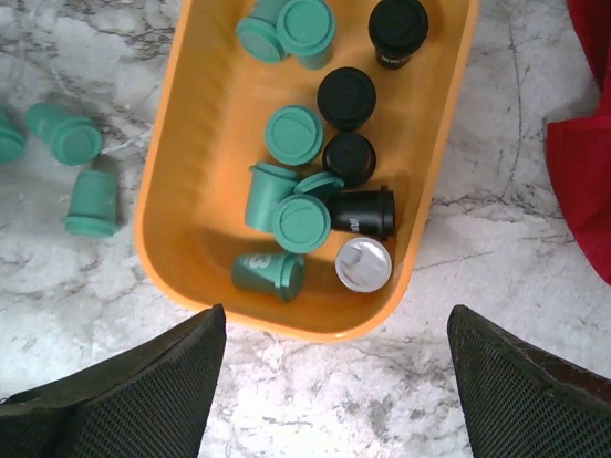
### Which way does the coffee capsules have to go in the picture to reach the orange storage basket at (169, 209)? Up or down?
Down.

### Which side of the image would the coffee capsules move toward on its way to the orange storage basket at (169, 209), the left or the right?
Left.

### Fingers open to 2 cm. Is one of the coffee capsules too wide for them?
Yes.

